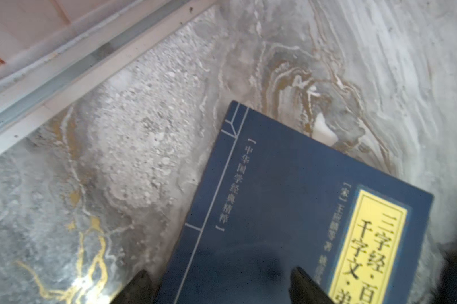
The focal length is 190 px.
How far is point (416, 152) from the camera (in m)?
0.144
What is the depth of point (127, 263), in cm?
9.6
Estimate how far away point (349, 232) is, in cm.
10.6
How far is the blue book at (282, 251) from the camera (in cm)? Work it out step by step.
Physical size ≈ 13.0 cm
Endpoints: (187, 215), (406, 299)
Size in the image = √((406 - 187)² + (299 - 215)²) = 235 px
Depth = focal length × physical size / size in the image = 190 × 13.0 / 235 = 10.5 cm
